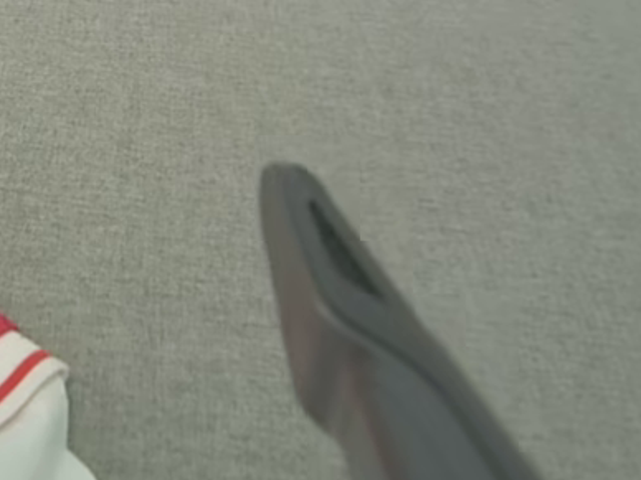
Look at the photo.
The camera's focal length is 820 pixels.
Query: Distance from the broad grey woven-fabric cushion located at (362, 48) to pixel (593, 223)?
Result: 10.2 centimeters.
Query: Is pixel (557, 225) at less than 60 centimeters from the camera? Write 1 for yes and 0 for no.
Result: 1
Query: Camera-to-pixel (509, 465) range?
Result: 7.9 centimeters.
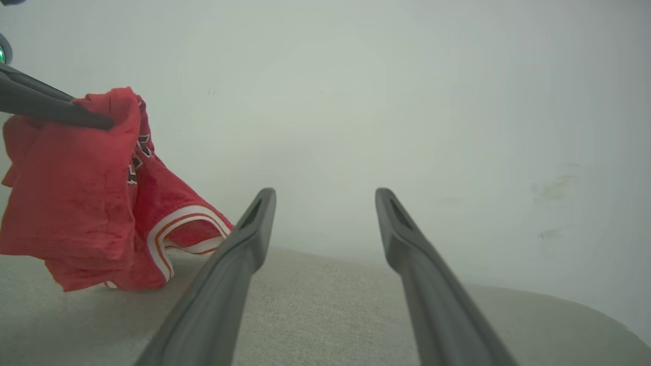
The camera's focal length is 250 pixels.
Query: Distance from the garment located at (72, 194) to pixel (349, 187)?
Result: 45.3 centimeters.
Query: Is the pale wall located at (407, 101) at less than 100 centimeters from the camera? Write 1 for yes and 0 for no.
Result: 1
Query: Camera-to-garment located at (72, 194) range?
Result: 19.1 centimeters.
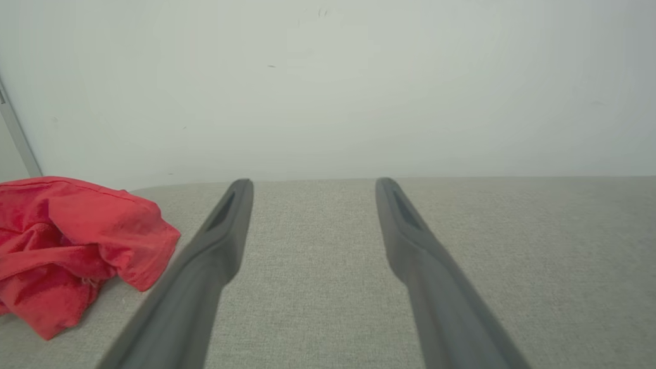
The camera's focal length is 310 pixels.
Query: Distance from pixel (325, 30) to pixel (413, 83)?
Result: 20.1 centimeters.
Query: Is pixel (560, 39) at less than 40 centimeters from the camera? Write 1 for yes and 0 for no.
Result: 0
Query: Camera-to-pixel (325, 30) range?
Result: 56.8 centimeters.
